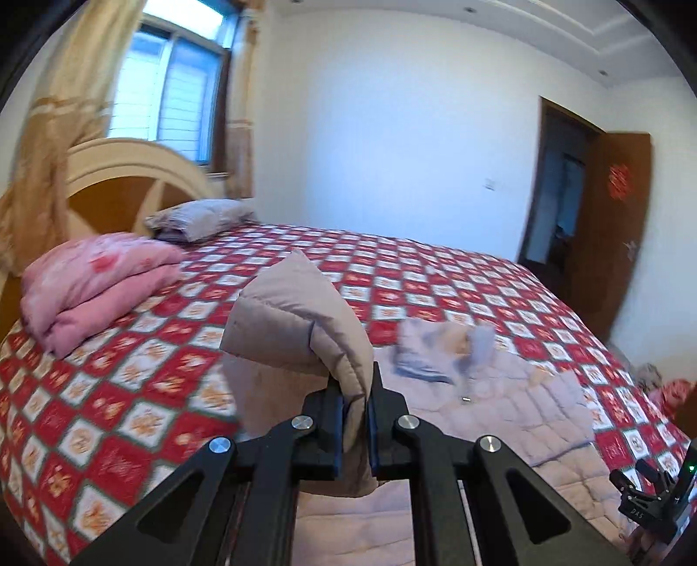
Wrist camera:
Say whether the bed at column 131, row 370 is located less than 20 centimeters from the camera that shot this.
No

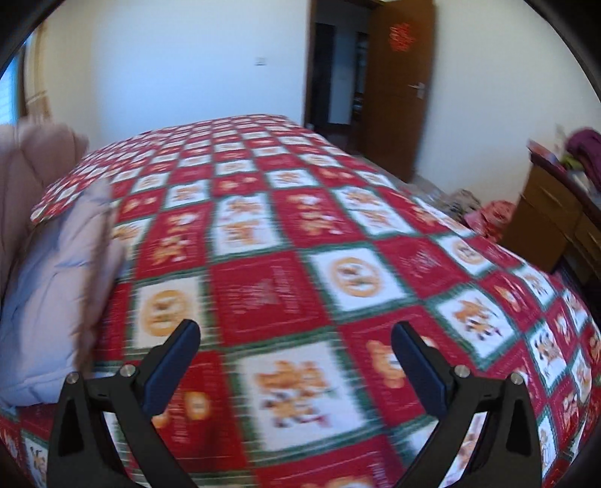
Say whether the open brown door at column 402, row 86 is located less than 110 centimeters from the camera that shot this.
No

